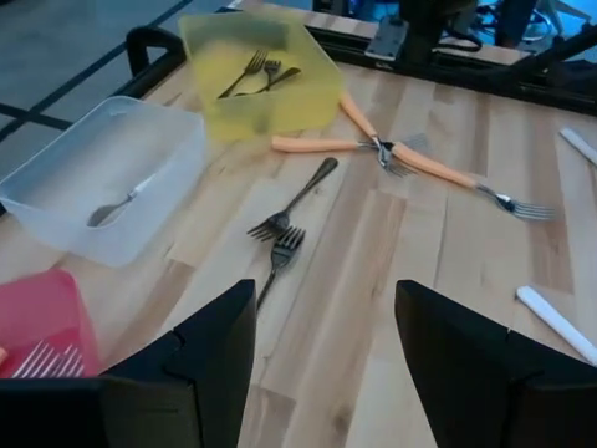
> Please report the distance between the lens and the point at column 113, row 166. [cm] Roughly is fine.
47 cm
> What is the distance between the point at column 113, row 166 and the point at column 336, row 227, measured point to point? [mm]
269 mm
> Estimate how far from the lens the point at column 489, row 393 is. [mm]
65 mm
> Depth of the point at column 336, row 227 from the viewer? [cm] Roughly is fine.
44 cm
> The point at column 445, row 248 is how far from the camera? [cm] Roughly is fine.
42 cm
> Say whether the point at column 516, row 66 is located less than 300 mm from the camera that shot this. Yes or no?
no
